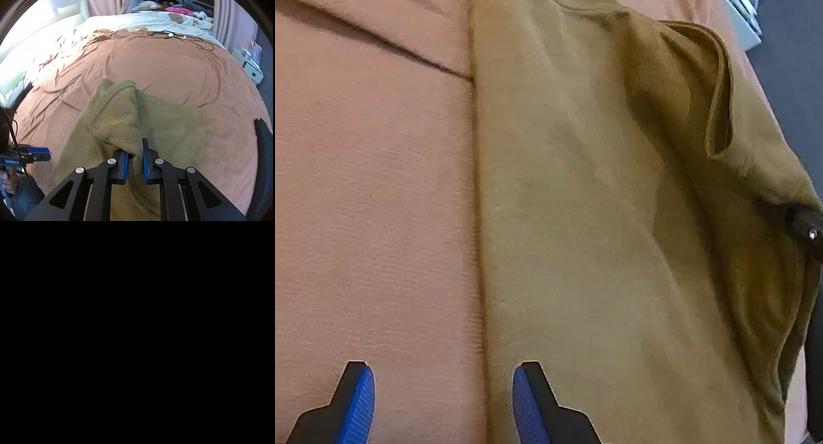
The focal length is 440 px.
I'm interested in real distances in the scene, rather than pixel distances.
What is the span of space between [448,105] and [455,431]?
0.13 meters

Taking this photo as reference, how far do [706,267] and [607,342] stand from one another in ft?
0.31

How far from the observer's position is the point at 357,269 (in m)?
0.13

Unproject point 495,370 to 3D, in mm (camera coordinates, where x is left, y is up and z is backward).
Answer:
(17, -52, -146)

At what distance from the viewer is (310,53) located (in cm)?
13.9

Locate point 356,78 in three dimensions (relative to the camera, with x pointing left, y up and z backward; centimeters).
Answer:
(7.1, 5.7, -15.0)

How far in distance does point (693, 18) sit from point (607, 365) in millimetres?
527

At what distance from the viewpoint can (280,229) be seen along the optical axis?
4.44 inches

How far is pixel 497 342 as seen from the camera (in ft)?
0.49

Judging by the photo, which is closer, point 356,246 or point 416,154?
point 356,246

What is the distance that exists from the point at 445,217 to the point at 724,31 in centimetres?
65.8

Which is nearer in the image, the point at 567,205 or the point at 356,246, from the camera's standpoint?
the point at 356,246

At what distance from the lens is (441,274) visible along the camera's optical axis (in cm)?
14.8

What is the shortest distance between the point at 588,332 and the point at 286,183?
127 mm

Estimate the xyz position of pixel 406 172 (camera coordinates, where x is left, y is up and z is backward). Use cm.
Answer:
(5.1, 1.9, -15.2)

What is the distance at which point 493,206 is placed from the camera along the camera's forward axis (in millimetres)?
166

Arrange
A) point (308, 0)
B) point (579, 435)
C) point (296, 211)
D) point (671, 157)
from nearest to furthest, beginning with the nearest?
point (579, 435), point (296, 211), point (308, 0), point (671, 157)

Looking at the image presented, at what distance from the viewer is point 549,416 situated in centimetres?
8.8

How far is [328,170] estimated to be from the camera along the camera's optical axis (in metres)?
0.13

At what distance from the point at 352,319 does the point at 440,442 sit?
1.99 inches

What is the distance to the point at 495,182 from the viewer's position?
170 mm

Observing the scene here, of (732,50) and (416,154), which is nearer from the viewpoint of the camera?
(416,154)

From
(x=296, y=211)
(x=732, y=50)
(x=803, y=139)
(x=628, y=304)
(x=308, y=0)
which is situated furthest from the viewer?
(x=803, y=139)
